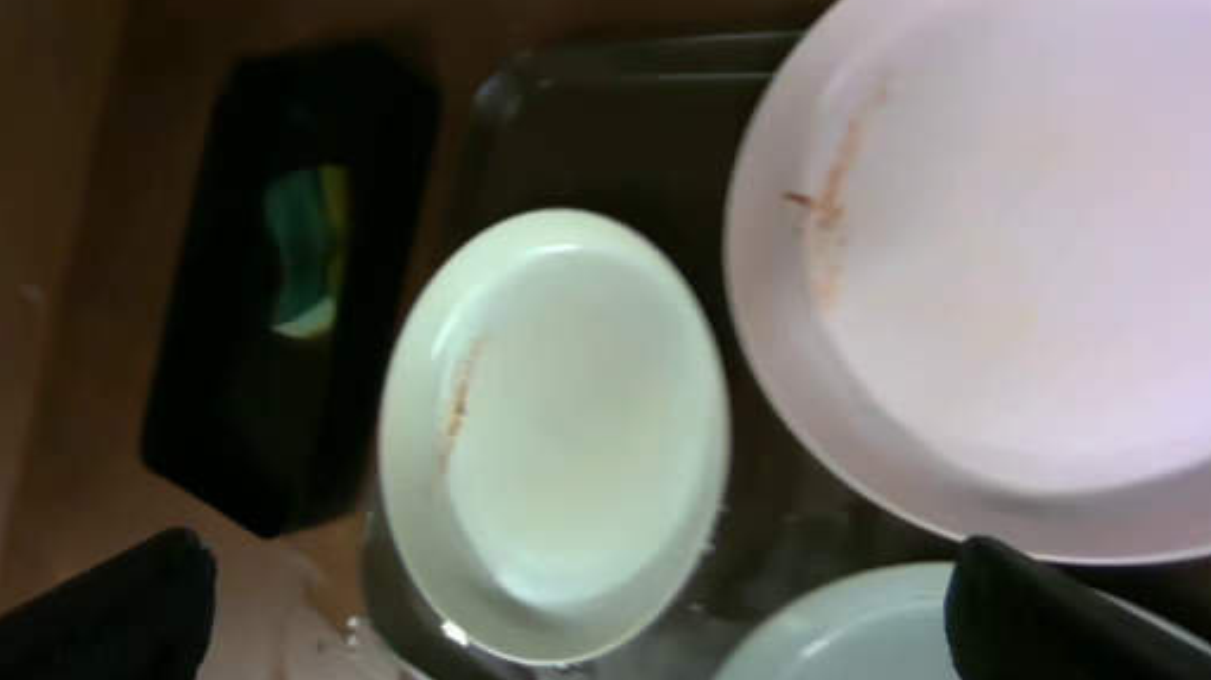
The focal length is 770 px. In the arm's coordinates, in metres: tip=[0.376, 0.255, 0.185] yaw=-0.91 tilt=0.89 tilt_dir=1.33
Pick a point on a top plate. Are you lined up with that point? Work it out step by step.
Top plate: at (1034, 214)
Going straight down, the gripper lands at: (931, 515)
Error right in the image ~ 0.036 m
Error up in the image ~ 0.091 m
Image right, in the arm's axes = (cos(yaw), sin(yaw)) = (cos(-0.91), sin(-0.91)) = (0.614, -0.790)
Image up, in the arm's axes = (-sin(yaw), cos(yaw)) = (0.790, 0.614)
Move = error right * image right + error up * image up = 0.036 * (0.614, -0.790) + 0.091 * (0.790, 0.614) = (0.094, 0.027) m
Goal = tip + move = (0.376, 0.255) + (0.094, 0.027) = (0.470, 0.282) m
Distance to move = sqrt(0.094**2 + 0.027**2) = 0.098 m
Lined up (within 0.02 m)? 0.098 >= 0.02, so no
